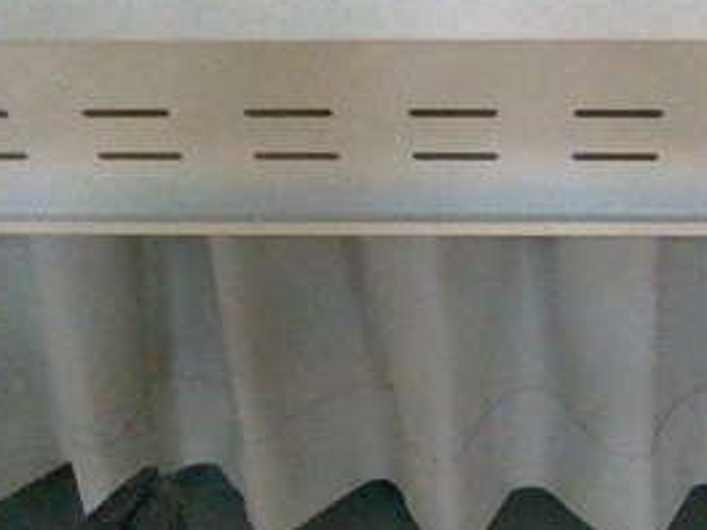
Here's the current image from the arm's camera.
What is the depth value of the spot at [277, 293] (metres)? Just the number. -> 0.752
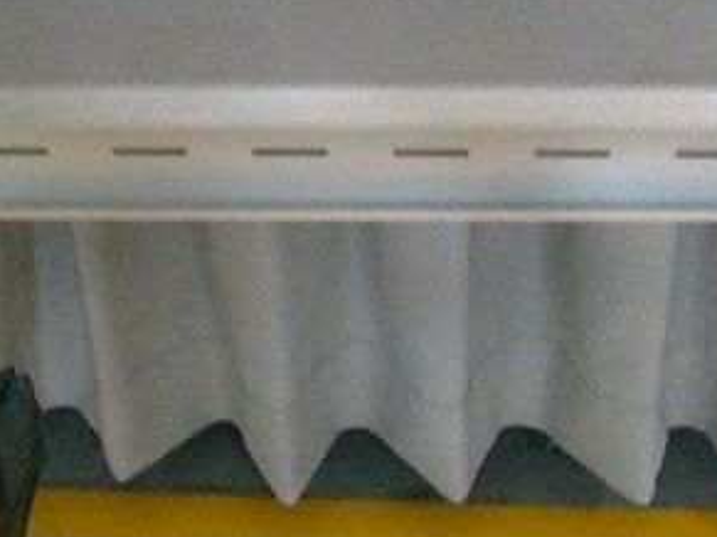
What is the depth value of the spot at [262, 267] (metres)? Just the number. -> 0.746
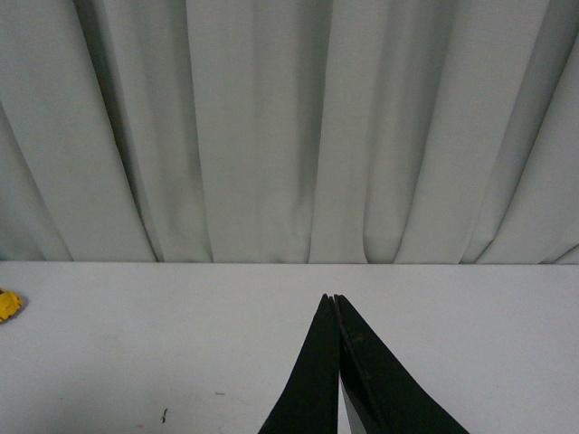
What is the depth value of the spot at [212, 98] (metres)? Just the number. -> 0.393
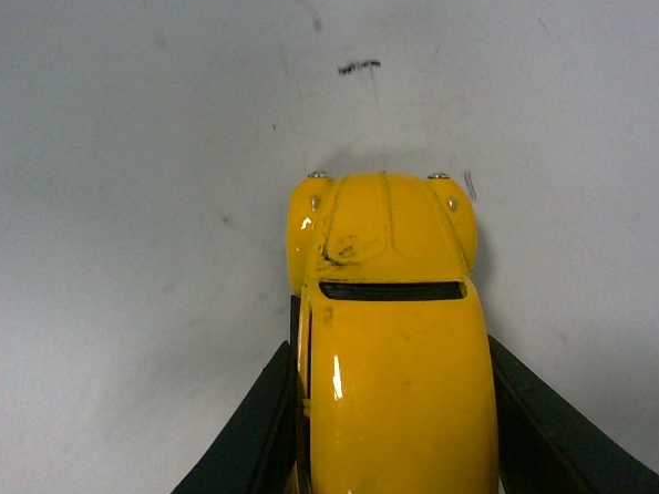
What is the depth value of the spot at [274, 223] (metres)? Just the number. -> 0.125
